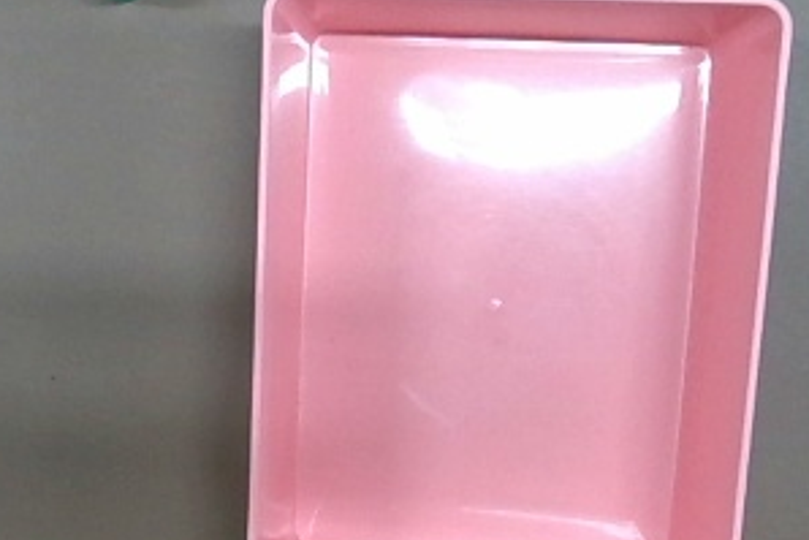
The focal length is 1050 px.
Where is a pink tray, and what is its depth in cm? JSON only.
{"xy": [511, 261], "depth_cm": 59.2}
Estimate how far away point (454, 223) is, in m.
0.592
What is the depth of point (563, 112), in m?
0.576
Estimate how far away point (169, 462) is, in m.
0.631
